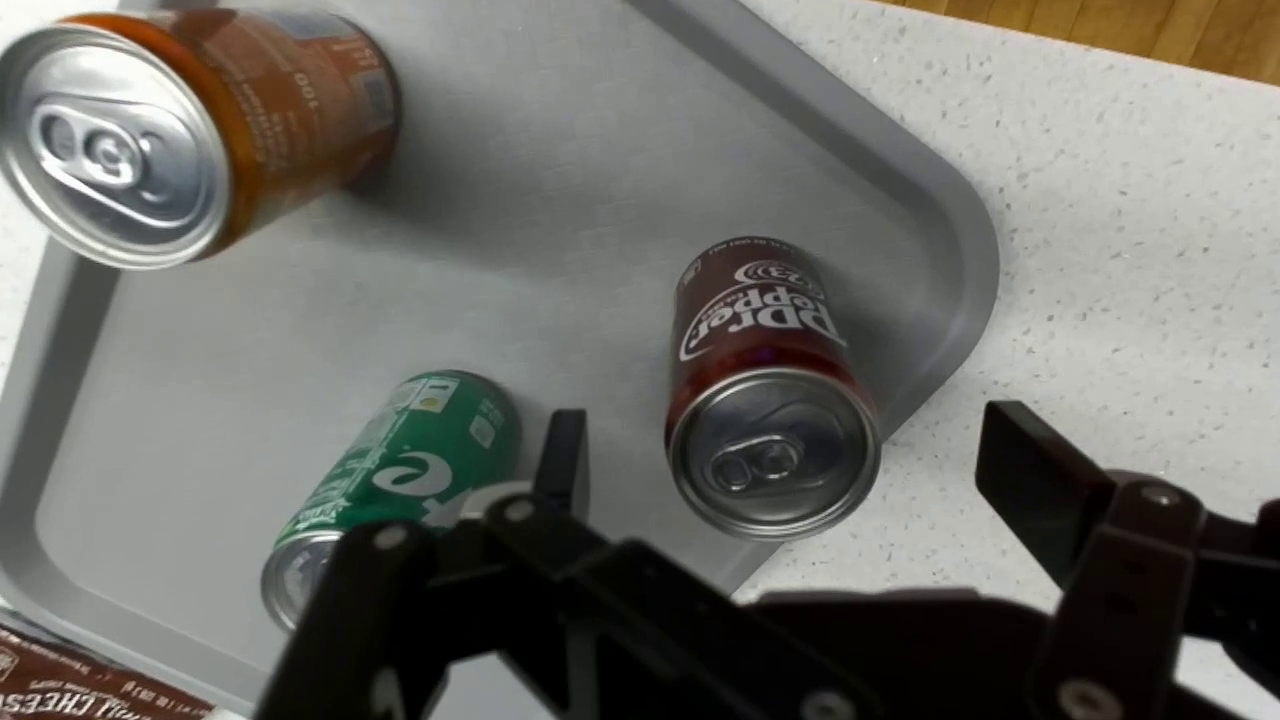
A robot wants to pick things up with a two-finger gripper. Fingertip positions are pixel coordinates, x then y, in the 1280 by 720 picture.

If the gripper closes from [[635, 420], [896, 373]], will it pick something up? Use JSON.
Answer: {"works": true}

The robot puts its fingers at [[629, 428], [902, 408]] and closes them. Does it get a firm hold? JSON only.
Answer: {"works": true}

